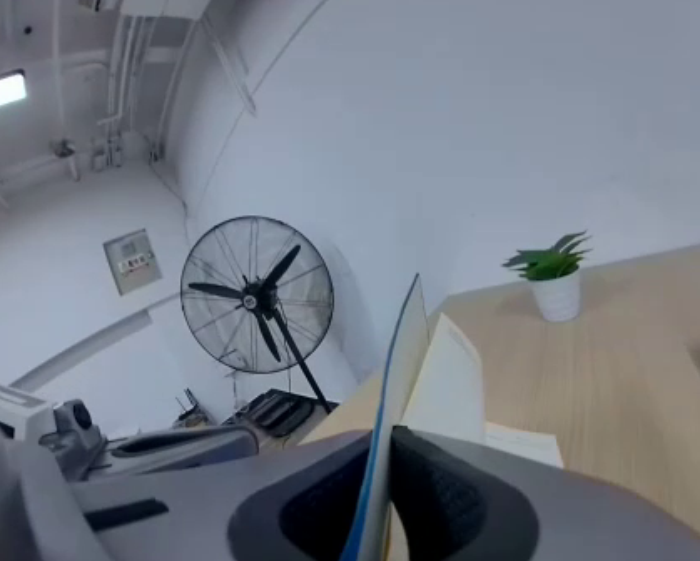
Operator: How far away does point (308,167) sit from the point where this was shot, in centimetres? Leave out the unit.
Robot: 114.3
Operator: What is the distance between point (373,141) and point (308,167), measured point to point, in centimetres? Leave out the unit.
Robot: 37.9
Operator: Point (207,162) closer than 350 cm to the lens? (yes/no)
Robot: yes
